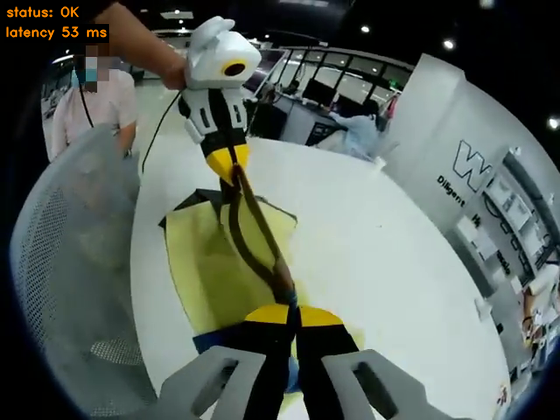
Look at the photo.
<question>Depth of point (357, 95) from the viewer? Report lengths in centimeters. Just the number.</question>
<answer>315.9</answer>
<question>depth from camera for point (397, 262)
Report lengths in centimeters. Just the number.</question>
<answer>42.0</answer>
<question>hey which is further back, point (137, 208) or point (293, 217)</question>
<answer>point (293, 217)</answer>
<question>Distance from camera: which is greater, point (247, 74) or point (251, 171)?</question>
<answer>point (251, 171)</answer>
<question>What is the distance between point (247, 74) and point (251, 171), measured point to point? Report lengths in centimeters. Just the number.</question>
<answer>30.7</answer>
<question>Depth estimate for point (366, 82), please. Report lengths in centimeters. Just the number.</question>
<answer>291.8</answer>
